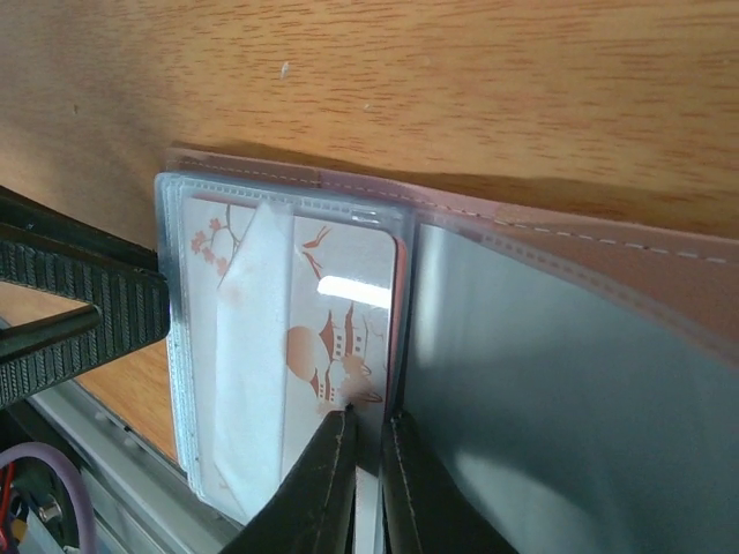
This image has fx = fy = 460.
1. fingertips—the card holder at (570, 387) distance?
Around 0.043 metres
